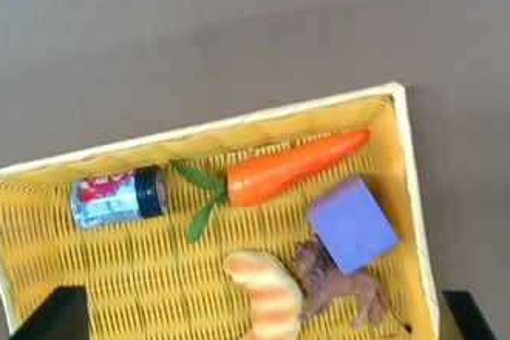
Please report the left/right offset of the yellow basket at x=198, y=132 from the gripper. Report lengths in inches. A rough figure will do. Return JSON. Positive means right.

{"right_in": -3}

